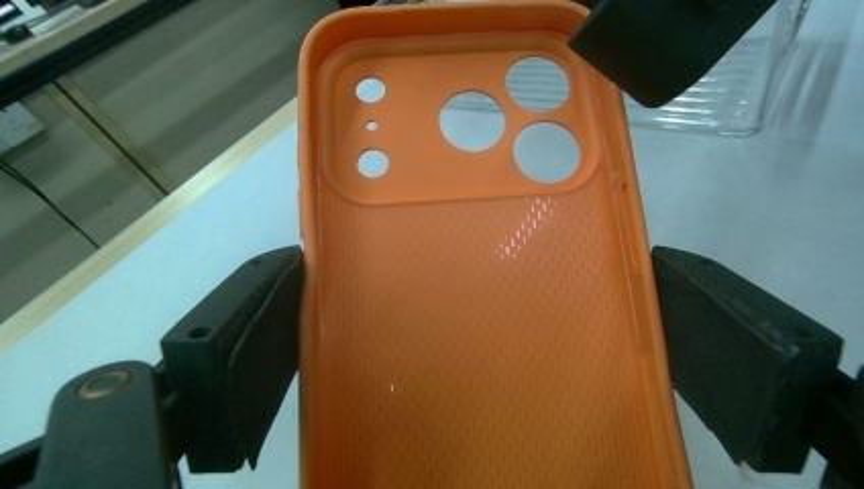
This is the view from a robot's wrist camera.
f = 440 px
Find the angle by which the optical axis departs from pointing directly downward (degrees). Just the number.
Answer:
47
